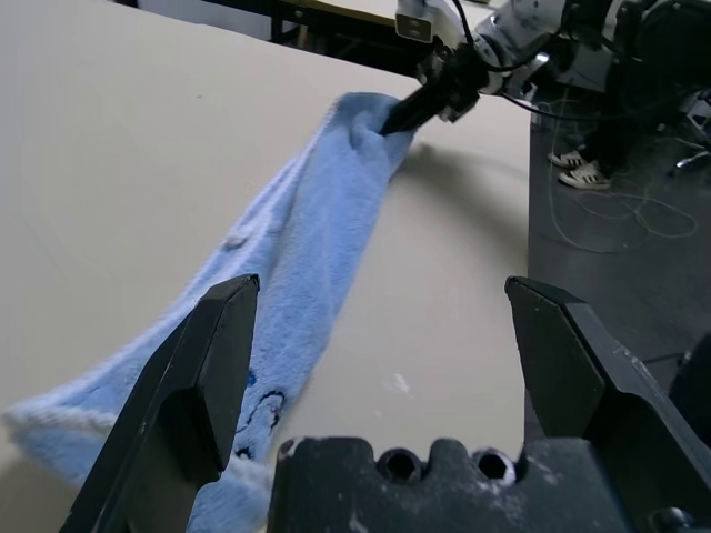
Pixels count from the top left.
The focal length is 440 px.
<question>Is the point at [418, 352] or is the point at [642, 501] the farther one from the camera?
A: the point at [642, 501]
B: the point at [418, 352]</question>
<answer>B</answer>
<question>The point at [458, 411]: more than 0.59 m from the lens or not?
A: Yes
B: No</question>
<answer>B</answer>
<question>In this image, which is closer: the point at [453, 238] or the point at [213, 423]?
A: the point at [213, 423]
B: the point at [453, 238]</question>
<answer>A</answer>
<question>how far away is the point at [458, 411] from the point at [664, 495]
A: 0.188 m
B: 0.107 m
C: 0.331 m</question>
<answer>A</answer>
